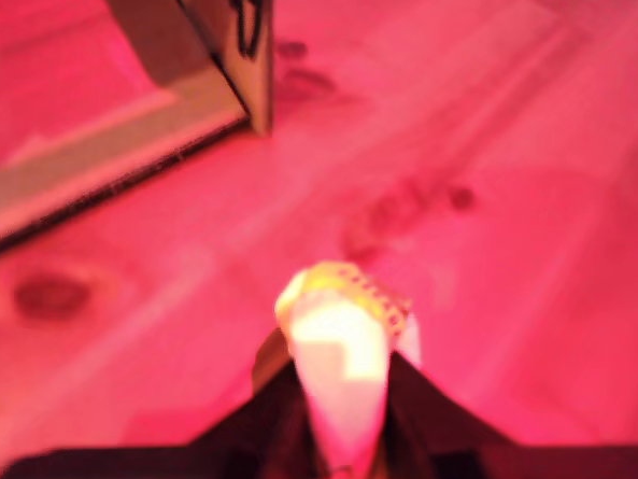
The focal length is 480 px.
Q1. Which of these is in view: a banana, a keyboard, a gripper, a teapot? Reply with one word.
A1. Gripper

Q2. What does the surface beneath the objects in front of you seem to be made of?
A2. It seems to be made of wood, with visible knots and grain.

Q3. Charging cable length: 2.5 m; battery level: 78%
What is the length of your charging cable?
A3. The charging cable is 2.5 m long.

Q4. Report the depth value at the surface at x=183, y=94. Use a full sentence.
A4. The distance between the lens and the surface at x=183, y=94 is 203 mm.

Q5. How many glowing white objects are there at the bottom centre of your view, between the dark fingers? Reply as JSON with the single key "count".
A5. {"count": 1}

Q6. How far does the surface at x=461, y=112 lie from the point of view of this shot? Tell me briefly.
A6. The surface at x=461, y=112 sits 217 mm from the camera.

Q7. Find the depth of the spot located at x=244, y=47. Use a full sentence.
A7. As far as I can tell, the spot located at x=244, y=47 is 178 mm from the camera.

Q8. Does the gap between the lens and the surface at x=382, y=195 exceed 300 mm?
A8. no

